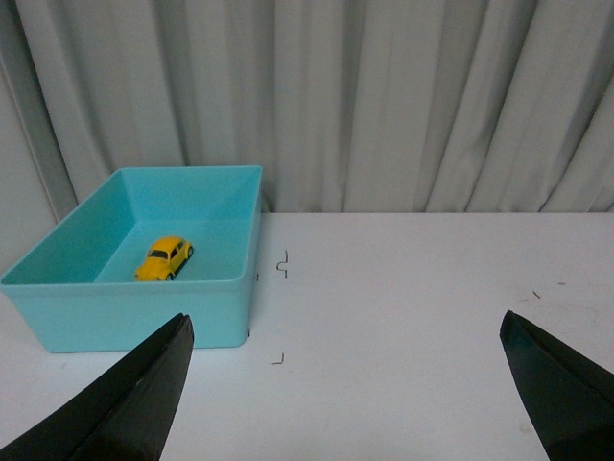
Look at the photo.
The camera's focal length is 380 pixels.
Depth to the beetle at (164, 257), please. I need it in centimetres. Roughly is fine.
About 49 centimetres
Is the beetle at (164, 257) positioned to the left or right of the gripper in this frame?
Left
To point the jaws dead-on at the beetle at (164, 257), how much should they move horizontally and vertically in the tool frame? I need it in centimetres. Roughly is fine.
19 centimetres to the left, 20 centimetres down
